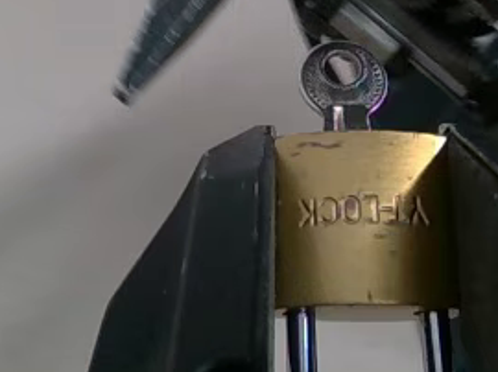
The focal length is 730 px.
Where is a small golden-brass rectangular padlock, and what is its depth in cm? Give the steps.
Position in the image: (362, 232)
Edges: (366, 131), (366, 304)
Span in the image = 304 - 131 = 173 px
Real span ≈ 2.2 cm
Distance from the camera = focal length × real span / span in the image = 730 × 2.2 / 173 = 9.3 cm
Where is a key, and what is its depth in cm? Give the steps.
Position in the image: (342, 76)
Edges: (301, 85), (386, 85)
Span in the image = 386 - 301 = 85 px
Real span ≈ 1.3 cm
Distance from the camera = focal length × real span / span in the image = 730 × 1.3 / 85 = 11.2 cm
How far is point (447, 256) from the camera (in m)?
0.09
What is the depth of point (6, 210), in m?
0.29
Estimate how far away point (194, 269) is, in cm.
6.8
